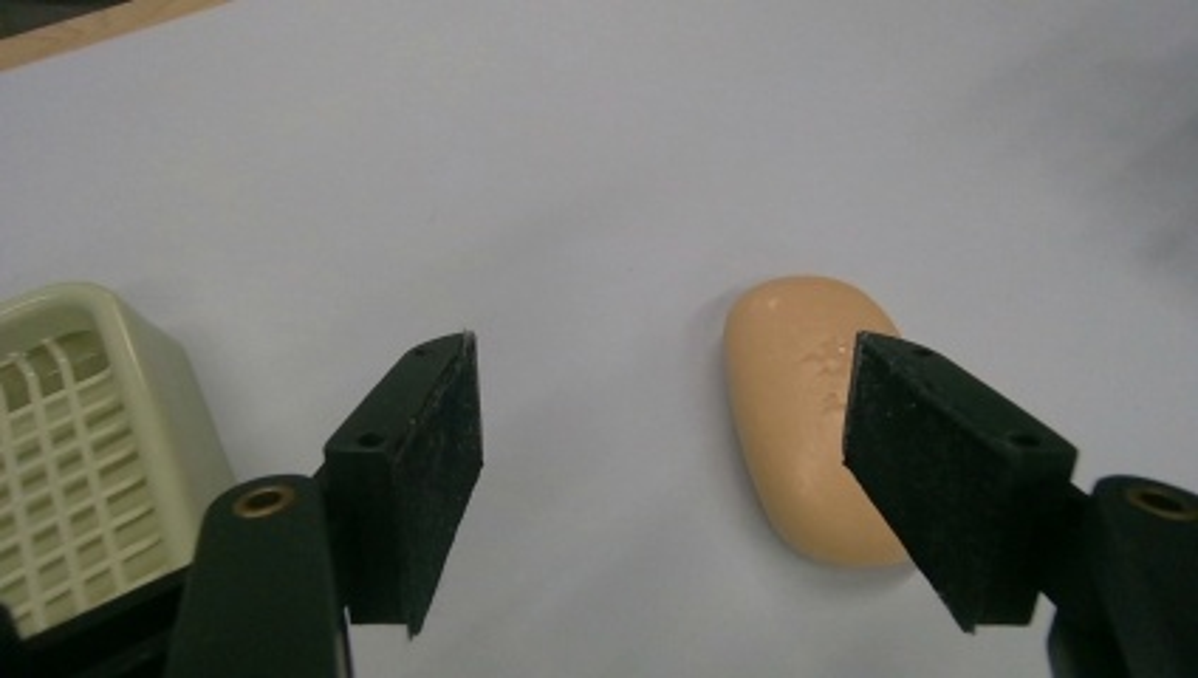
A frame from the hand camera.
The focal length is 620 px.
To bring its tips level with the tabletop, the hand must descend 3.0 inches.
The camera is 7.0 inches above the tabletop.
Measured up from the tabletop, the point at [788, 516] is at 0.6 inches.
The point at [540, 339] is 0.0 inches above the tabletop.
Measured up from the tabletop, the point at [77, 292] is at 1.2 inches.
